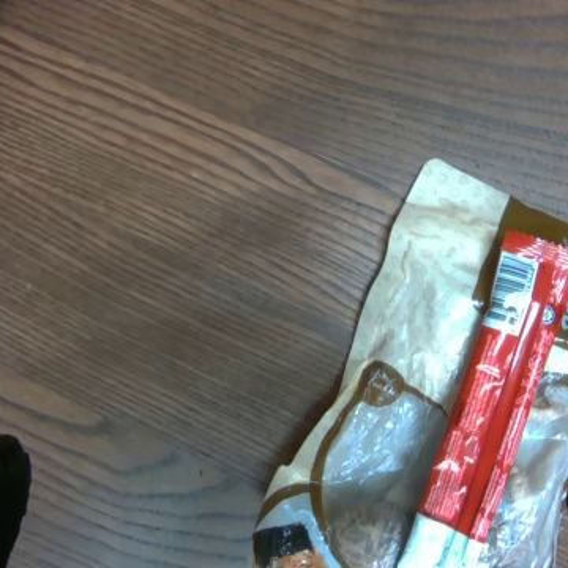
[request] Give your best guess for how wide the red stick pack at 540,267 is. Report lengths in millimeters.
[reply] Around 29 mm across.
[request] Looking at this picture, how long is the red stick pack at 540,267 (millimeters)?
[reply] Approximately 125 mm.
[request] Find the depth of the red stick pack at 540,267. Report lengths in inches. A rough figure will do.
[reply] It's about 8 in away.
